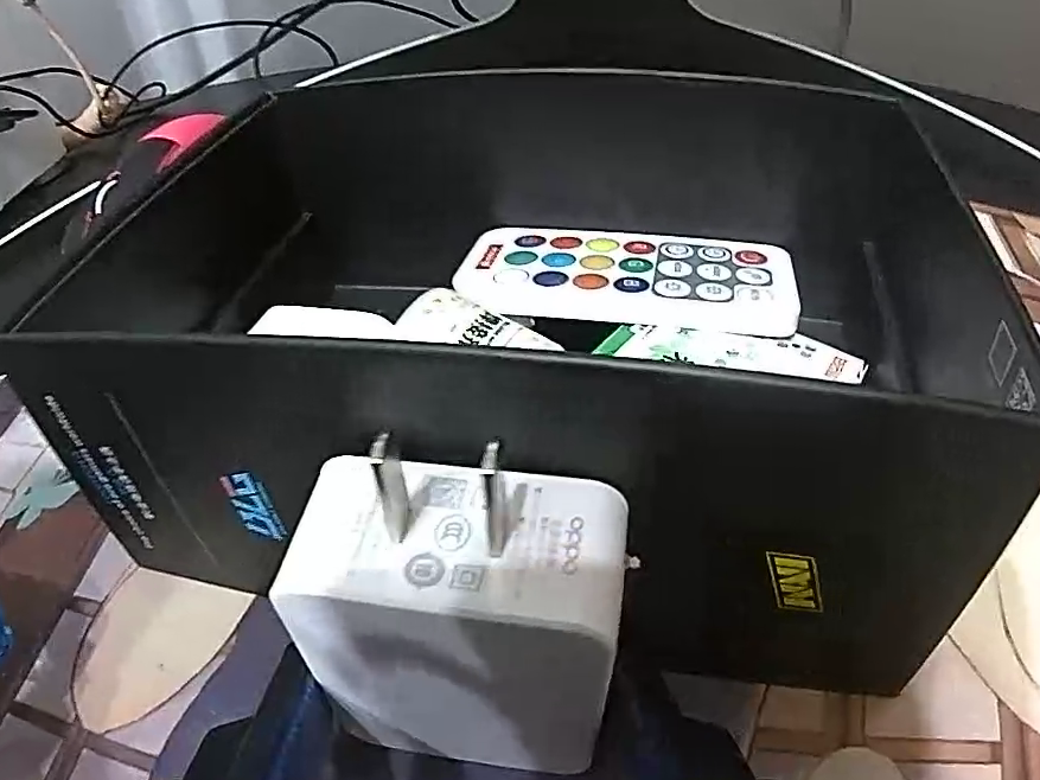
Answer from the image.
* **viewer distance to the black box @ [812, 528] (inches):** 4
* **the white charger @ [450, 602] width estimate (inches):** 2
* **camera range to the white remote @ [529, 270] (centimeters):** 18
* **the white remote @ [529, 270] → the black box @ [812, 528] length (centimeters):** 11
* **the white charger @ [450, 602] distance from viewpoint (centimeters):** 9
